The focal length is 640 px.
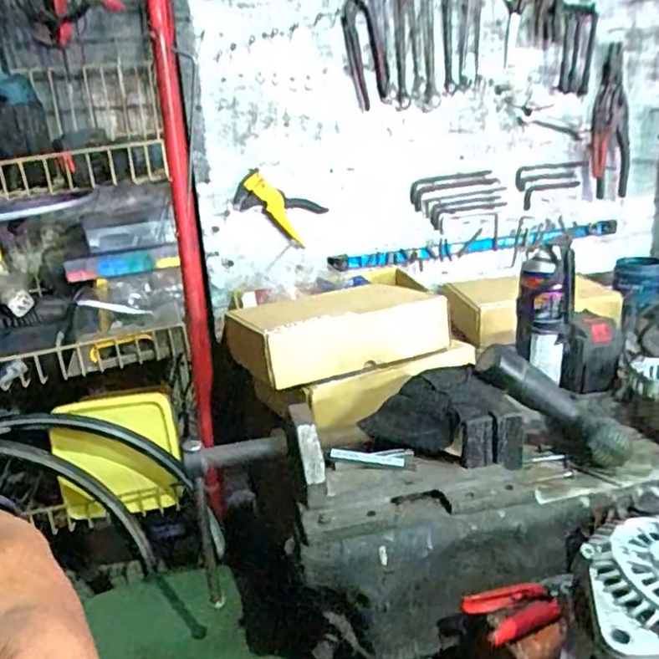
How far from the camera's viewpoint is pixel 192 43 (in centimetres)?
111.8

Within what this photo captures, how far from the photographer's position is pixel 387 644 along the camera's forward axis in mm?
686

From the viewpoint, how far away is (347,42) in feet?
4.04

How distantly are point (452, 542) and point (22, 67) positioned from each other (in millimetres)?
1047

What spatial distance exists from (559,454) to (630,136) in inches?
34.14

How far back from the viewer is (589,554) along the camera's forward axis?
1.732 feet

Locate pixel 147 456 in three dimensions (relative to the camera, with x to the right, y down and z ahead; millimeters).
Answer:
(-290, 202, 1017)

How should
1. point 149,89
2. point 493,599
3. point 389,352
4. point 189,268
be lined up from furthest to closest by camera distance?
point 149,89 → point 189,268 → point 389,352 → point 493,599

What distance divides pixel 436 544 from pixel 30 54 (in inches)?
40.48

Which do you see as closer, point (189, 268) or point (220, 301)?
point (189, 268)

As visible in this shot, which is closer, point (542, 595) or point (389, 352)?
point (542, 595)

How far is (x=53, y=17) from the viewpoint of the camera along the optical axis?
3.419 ft

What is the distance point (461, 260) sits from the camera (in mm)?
1407

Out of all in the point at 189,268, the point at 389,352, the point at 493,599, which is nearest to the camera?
the point at 493,599

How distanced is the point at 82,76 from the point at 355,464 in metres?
0.87

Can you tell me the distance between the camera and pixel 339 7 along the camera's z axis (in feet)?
3.86

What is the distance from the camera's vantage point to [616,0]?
4.188 ft

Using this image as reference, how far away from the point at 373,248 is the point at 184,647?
0.81 metres

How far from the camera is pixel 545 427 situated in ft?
2.81

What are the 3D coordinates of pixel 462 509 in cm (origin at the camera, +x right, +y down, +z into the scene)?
(14.6, 19.8, 70.1)

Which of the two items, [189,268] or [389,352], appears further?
[189,268]

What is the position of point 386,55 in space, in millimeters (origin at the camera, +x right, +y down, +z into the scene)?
(115, -552, 1284)
